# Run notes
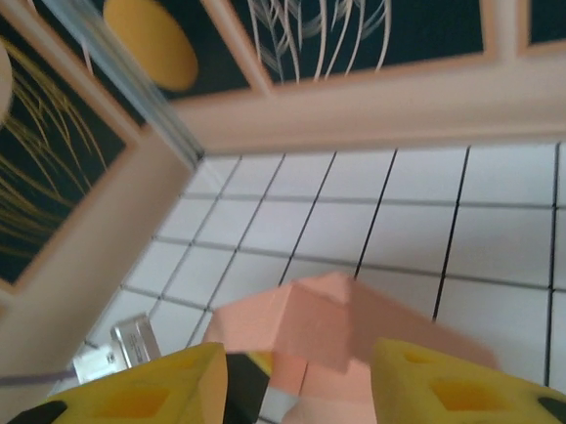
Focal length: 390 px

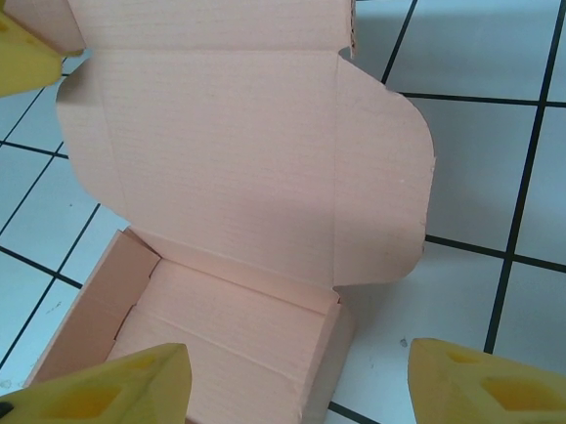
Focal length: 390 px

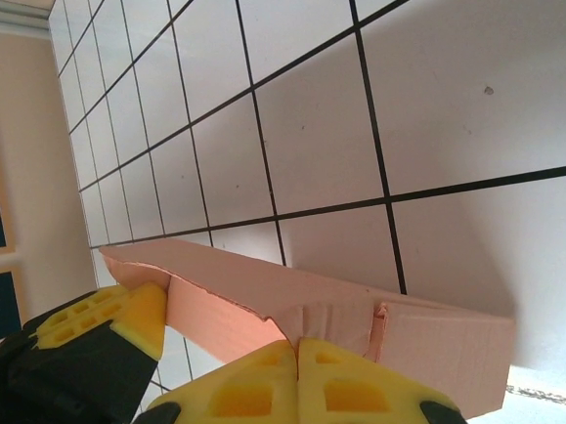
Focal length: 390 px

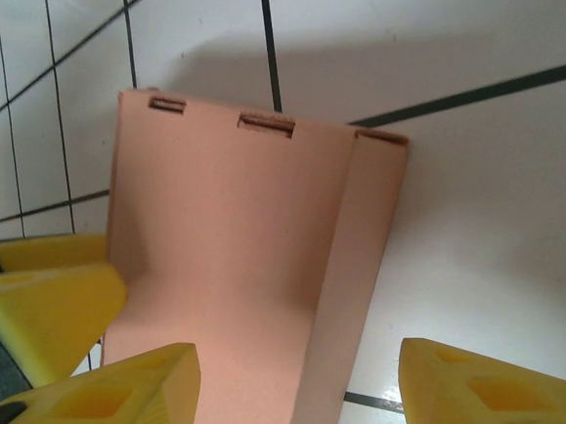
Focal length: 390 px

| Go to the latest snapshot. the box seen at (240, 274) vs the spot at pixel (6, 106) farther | The spot at pixel (6, 106). |
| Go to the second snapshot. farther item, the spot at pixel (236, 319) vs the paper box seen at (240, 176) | The spot at pixel (236, 319). |
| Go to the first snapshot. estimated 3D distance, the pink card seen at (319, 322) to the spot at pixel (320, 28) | 42.9 cm. |
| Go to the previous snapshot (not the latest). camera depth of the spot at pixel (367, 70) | 21.9 cm. |
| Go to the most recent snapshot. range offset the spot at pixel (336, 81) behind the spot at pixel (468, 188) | 2.6 cm. |
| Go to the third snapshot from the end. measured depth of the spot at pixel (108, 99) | 19.9 cm. |
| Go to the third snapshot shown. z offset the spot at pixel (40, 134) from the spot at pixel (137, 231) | 19.9 cm. |
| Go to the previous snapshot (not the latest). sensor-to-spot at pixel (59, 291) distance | 69.1 cm. |
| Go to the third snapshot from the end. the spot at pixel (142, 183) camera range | 21.5 cm. |
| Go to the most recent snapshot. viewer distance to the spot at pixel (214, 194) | 12.1 cm. |
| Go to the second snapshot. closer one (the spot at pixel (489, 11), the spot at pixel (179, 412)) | The spot at pixel (179, 412). |
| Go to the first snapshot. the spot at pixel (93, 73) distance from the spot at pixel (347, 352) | 68.5 cm. |
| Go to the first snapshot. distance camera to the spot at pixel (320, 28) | 50.8 cm. |
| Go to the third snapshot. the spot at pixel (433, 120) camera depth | 19.4 cm. |
